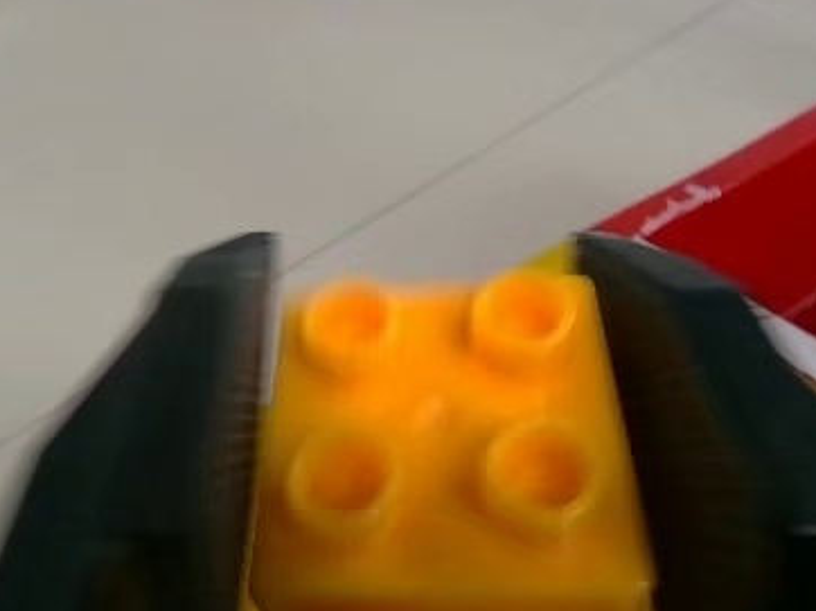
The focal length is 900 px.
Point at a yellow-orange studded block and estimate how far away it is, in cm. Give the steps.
Position in the image: (449, 521)
Opposite edges: (261, 472), (630, 475)
Span in the image = sqrt((630 - 261)**2 + (475 - 472)**2) = 369 px
Actual span ~ 3.1 cm
Distance = focal length * actual span / span in the image = 900 * 3.1 / 369 = 7.6 cm
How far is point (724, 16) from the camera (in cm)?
49.6
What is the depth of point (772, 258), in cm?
24.7
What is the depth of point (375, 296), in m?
0.09
